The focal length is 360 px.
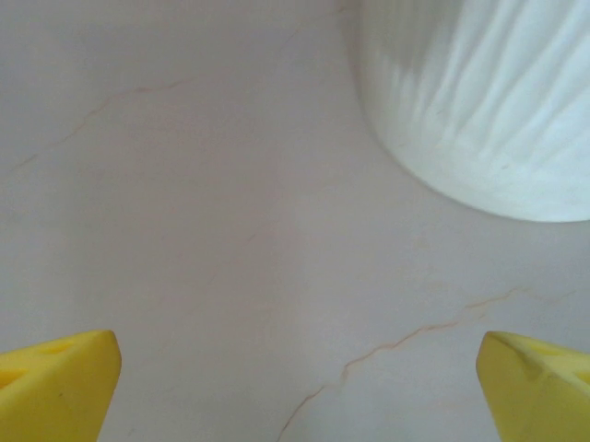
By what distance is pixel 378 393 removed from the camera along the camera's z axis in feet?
0.582

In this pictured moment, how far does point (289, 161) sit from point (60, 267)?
0.158 meters

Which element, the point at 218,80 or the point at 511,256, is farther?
the point at 218,80

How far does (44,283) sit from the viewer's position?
0.215m

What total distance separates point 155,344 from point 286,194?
0.116m

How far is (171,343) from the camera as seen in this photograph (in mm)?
195

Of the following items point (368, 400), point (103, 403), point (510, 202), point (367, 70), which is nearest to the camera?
point (103, 403)

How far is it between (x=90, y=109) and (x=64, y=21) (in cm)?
12.8

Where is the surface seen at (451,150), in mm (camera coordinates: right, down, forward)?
(84, -38, 192)

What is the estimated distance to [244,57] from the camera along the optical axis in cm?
29.8

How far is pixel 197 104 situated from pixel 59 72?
5.24 inches

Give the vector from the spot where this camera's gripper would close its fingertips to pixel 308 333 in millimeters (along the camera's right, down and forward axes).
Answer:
(7, 27, 99)

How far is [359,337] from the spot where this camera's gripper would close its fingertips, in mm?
106

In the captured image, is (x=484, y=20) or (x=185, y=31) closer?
(x=484, y=20)

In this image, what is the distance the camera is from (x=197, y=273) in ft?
0.698

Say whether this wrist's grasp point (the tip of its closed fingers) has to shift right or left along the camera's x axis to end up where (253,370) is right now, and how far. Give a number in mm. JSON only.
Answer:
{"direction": "left", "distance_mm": 22}

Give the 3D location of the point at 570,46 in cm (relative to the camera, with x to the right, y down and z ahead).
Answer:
(9.2, -5.8, 11.9)

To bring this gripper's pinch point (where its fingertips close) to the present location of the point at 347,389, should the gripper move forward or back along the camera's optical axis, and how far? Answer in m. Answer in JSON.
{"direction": "forward", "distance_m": 0.085}

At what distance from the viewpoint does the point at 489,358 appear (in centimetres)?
9.0

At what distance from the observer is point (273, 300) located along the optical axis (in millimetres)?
202

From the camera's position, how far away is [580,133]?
145 millimetres

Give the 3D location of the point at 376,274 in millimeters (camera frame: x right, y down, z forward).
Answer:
(47, 31, 206)

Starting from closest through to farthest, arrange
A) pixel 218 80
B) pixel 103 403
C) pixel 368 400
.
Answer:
1. pixel 103 403
2. pixel 368 400
3. pixel 218 80

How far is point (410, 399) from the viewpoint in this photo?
0.576ft

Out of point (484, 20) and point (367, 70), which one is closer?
point (484, 20)

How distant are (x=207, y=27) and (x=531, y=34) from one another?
0.900 feet

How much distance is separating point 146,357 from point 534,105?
217 mm
